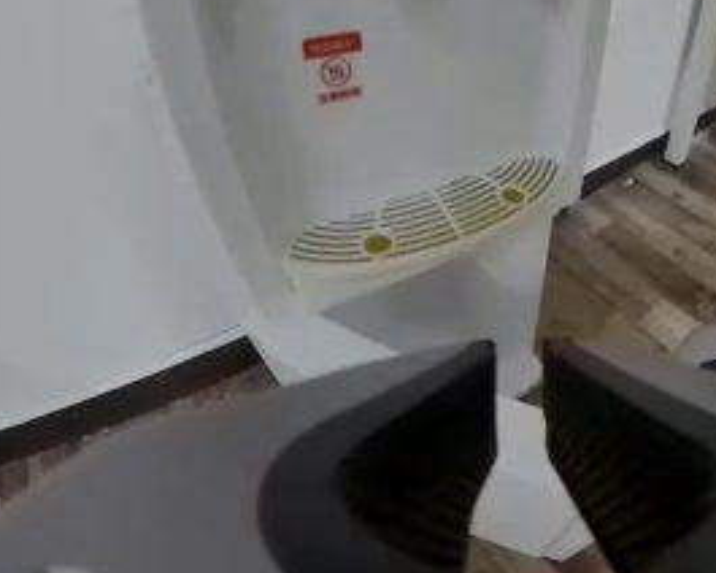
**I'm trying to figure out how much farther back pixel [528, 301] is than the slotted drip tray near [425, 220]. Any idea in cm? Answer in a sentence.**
Pixel [528, 301] is more remote from the camera than the slotted drip tray near [425, 220] by 22.2 cm.

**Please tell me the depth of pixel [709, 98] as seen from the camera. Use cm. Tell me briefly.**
The depth of pixel [709, 98] is 86.9 cm.

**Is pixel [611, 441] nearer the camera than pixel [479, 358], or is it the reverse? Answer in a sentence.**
In this photo, of pixel [611, 441] and pixel [479, 358], the one closer to the camera is pixel [611, 441].

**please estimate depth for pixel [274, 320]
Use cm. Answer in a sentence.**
From where the picture was taken, pixel [274, 320] is about 32.5 cm away.

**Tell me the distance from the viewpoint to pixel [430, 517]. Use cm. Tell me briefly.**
The distance between the lens and pixel [430, 517] is 9.9 cm.

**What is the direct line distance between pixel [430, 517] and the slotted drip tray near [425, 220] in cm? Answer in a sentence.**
A string stretched from pixel [430, 517] to the slotted drip tray near [425, 220] would measure 21.8 cm.

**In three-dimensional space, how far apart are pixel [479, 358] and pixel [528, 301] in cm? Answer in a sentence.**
Measured in 3D, the distance from pixel [479, 358] to pixel [528, 301] is 44.5 cm.

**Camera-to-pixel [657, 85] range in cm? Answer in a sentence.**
The distance from the camera to pixel [657, 85] comes out to 72.4 cm.

